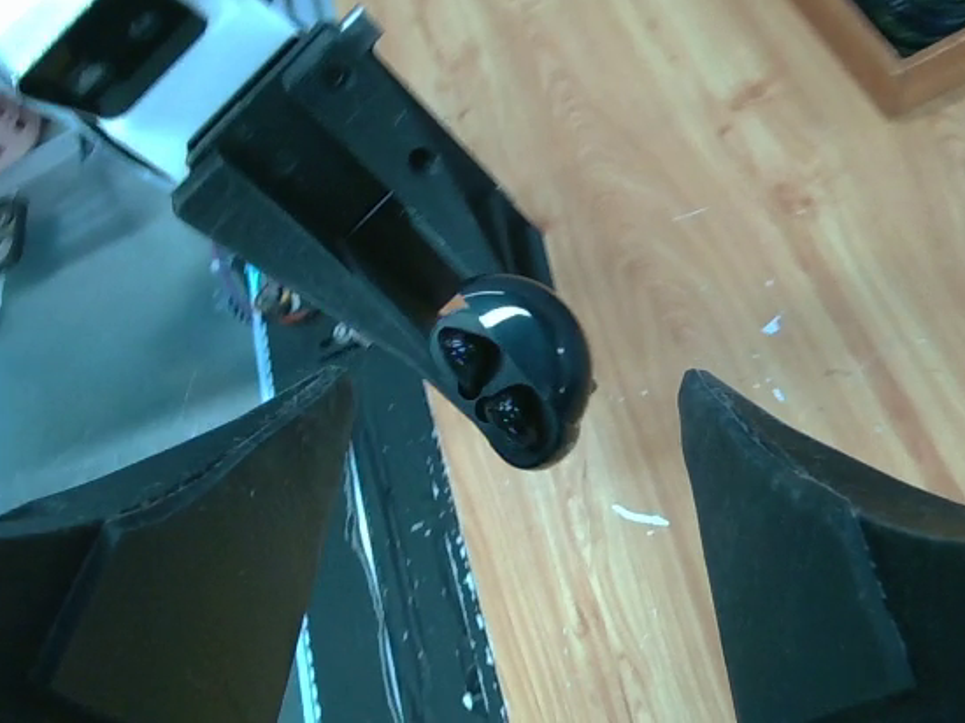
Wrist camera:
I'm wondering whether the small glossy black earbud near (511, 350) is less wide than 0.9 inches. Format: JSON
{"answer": false}
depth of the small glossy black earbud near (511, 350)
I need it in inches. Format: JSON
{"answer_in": 6.3}
